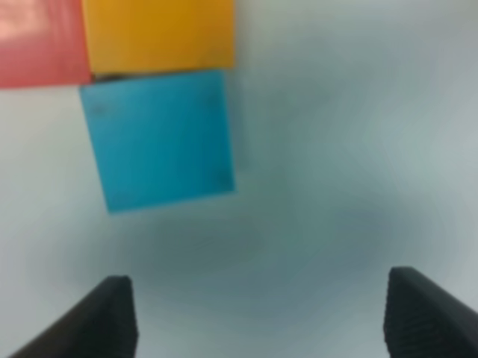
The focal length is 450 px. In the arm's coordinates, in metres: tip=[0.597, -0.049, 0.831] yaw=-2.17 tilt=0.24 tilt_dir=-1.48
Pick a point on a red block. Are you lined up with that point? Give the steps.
Red block: pixel (42, 31)
Where the gripper would land: (210, 213)
Offset right in the picture ≈ -0.050 m
Offset up in the picture ≈ 0.065 m
Picture right, in the arm's axes = (cos(yaw), sin(yaw)) = (cos(-2.17), sin(-2.17)) = (-0.564, -0.826)
Picture up, in the arm's axes = (-sin(yaw), cos(yaw)) = (0.826, -0.564)
Move = offset right × picture right + offset up × picture up = -0.050 × (-0.564, -0.826) + 0.065 × (0.826, -0.564) = (0.082, 0.005) m
Goal = tip + move = (0.597, -0.049) + (0.082, 0.005) = (0.679, -0.044) m
Length of the move = √(0.082² + 0.005²) = 0.082 m
Lined up (within 0.02 m)? 0.082 ≥ 0.02, so no
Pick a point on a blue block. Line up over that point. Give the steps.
Blue block: pixel (158, 128)
Where the gripper would land: (210, 213)
Offset right in the picture ≈ -0.021 m
Offset up in the picture ≈ 0.041 m
Picture right, in the arm's axes = (cos(yaw), sin(yaw)) = (cos(-2.17), sin(-2.17)) = (-0.564, -0.826)
Picture up, in the arm's axes = (-sin(yaw), cos(yaw)) = (0.826, -0.564)
Move = offset right × picture right + offset up × picture up = -0.021 × (-0.564, -0.826) + 0.041 × (0.826, -0.564) = (0.046, -0.006) m
Goal = tip + move = (0.597, -0.049) + (0.046, -0.006) = (0.643, -0.055) m
Length of the move = √(0.046² + (-0.006)²) = 0.046 m
Lined up already (within 0.02 m)? 0.046 ≥ 0.02, so no
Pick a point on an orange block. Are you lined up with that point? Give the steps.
Orange block: pixel (135, 36)
Where the gripper would land: (210, 213)
Offset right in the picture ≈ -0.027 m
Offset up in the picture ≈ 0.065 m
Picture right, in the arm's axes = (cos(yaw), sin(yaw)) = (cos(-2.17), sin(-2.17)) = (-0.564, -0.826)
Picture up, in the arm's axes = (-sin(yaw), cos(yaw)) = (0.826, -0.564)
Move = offset right × picture right + offset up × picture up = -0.027 × (-0.564, -0.826) + 0.065 × (0.826, -0.564) = (0.069, -0.014) m
Goal = tip + move = (0.597, -0.049) + (0.069, -0.014) = (0.666, -0.063) m
Length of the move = √(0.069² + (-0.014)²) = 0.070 m
Lined up (within 0.02 m)? 0.070 ≥ 0.02, so no
